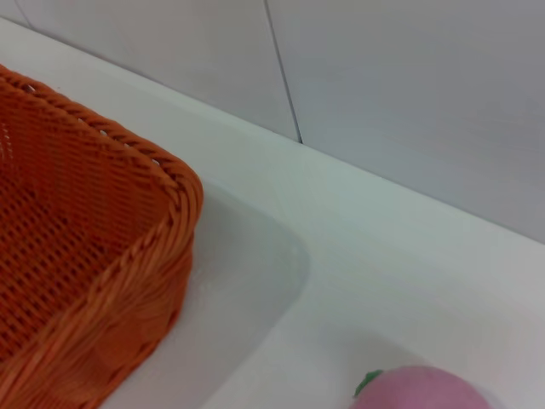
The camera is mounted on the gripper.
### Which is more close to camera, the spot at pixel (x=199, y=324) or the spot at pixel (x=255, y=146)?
the spot at pixel (x=199, y=324)

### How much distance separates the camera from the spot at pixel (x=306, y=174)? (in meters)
roughly 0.353 metres

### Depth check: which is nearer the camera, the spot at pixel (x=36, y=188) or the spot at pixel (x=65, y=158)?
the spot at pixel (x=65, y=158)

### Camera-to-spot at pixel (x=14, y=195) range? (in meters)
roughly 0.397 metres

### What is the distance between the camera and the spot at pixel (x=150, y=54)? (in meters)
roughly 0.433 metres

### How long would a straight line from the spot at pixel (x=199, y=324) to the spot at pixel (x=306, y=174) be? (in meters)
roughly 0.124 metres

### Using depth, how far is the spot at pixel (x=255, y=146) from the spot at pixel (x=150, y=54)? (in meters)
roughly 0.132 metres

